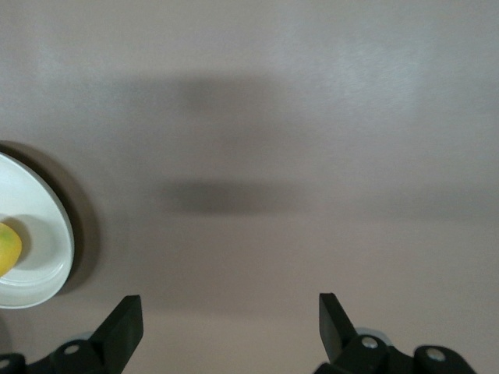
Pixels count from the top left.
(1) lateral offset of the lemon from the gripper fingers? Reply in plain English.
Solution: 243 mm left, roughly.
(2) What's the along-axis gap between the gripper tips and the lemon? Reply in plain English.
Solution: Still 155 mm.
